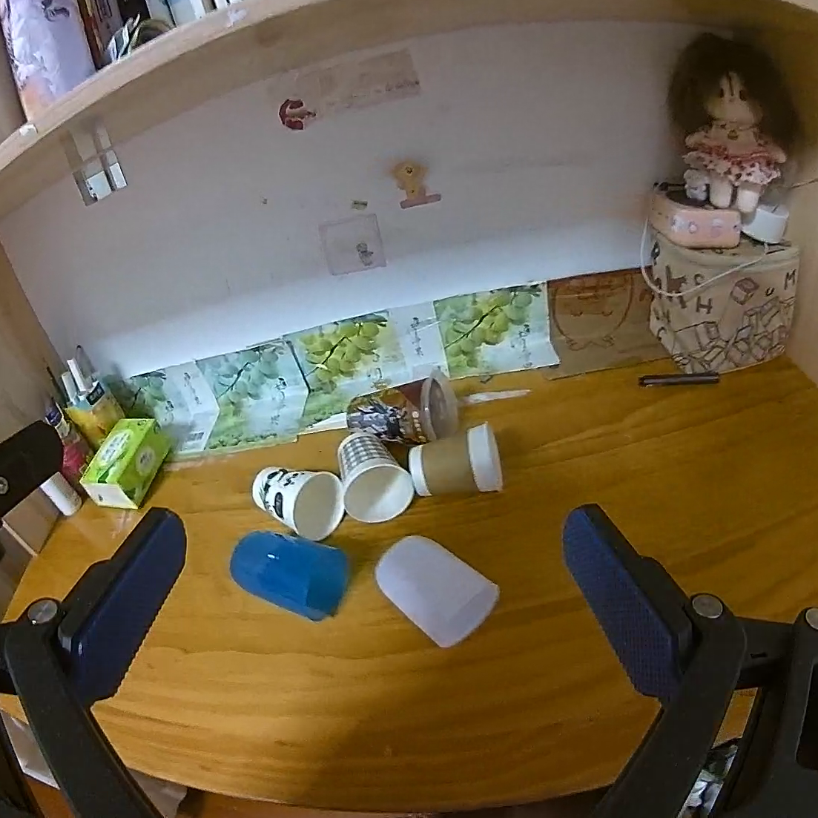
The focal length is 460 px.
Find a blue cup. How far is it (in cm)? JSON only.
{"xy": [290, 574], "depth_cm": 35.3}
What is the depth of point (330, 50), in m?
0.384
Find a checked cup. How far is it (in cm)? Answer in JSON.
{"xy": [374, 477], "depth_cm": 42.2}
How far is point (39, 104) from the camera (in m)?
0.197
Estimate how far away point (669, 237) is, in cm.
42.8
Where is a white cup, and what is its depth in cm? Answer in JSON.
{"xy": [434, 589], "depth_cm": 31.6}
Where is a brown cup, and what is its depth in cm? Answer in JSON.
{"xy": [455, 459], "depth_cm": 41.6}
